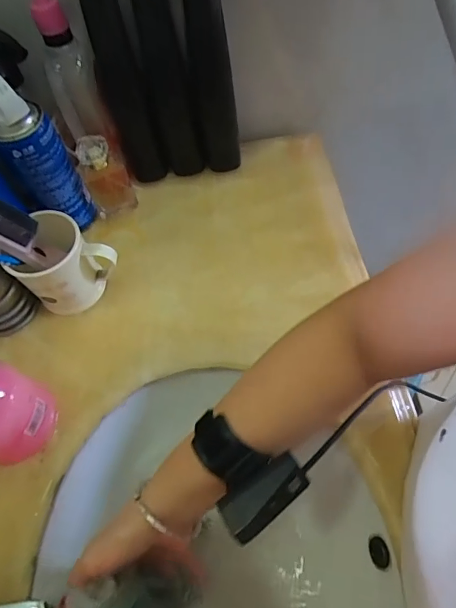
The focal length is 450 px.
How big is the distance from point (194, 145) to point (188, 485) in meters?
0.412

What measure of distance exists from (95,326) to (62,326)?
40 mm

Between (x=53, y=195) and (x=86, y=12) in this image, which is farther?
(x=53, y=195)

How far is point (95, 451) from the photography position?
1.760 feet

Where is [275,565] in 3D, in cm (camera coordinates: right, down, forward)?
(5.1, 27.7, 48.5)

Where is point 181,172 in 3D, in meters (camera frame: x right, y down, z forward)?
(-0.062, -0.178, 0.613)

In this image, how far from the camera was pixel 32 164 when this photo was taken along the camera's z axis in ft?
1.576

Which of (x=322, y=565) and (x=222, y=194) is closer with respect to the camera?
(x=322, y=565)

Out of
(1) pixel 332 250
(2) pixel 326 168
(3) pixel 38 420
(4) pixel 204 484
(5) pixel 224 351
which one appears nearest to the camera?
(4) pixel 204 484

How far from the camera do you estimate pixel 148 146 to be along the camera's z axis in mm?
583

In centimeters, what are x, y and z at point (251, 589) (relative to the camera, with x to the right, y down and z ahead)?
(2.6, 29.9, 48.0)

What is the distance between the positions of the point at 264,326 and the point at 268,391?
0.455 ft

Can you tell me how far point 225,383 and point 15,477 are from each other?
23.9cm

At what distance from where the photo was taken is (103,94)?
0.532 m

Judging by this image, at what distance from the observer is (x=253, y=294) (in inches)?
20.50

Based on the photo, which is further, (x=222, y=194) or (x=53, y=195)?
(x=222, y=194)

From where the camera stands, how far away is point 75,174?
0.529 meters

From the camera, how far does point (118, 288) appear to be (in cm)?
54.5

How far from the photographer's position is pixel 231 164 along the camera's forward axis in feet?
2.010

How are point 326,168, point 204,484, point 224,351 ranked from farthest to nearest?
1. point 326,168
2. point 224,351
3. point 204,484

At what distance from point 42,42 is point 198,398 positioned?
0.427m

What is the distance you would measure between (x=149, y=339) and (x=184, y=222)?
156 mm

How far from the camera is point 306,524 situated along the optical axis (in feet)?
1.592
